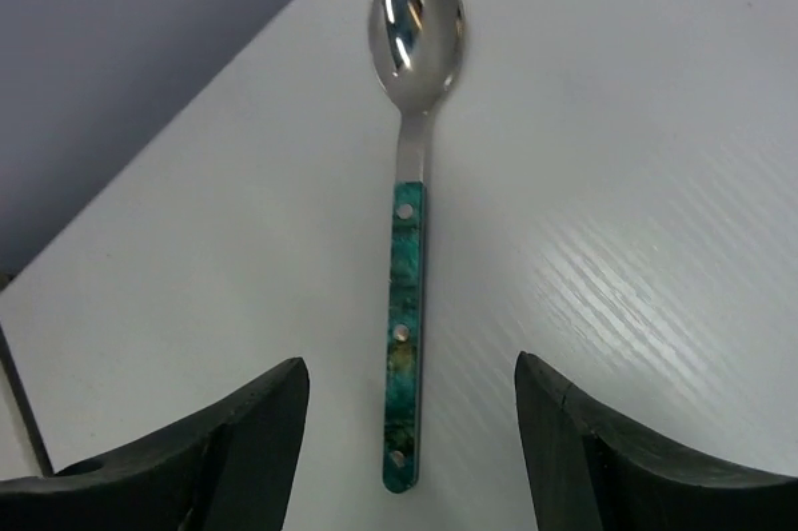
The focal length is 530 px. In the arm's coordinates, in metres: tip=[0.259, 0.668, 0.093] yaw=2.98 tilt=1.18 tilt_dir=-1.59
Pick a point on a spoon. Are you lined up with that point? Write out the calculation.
Spoon: at (417, 7)
Spot straight below the gripper: (458, 384)
Offset right in the image: about -0.003 m
Offset up in the image: about 0.138 m
Image right, in the arm's axes = (cos(yaw), sin(yaw)) = (cos(2.98), sin(2.98)) = (-0.987, 0.161)
Image up, in the arm's axes = (-sin(yaw), cos(yaw)) = (-0.161, -0.987)
Move = offset right * image right + offset up * image up = -0.003 * (-0.987, 0.161) + 0.138 * (-0.161, -0.987) = (-0.019, -0.137) m
Target = tip + move = (0.259, 0.668) + (-0.019, -0.137) = (0.240, 0.531) m
Length of the move = sqrt((-0.019)^2 + (-0.137)^2) = 0.138 m
Lined up (within 0.02 m)? 0.138 >= 0.02, so no
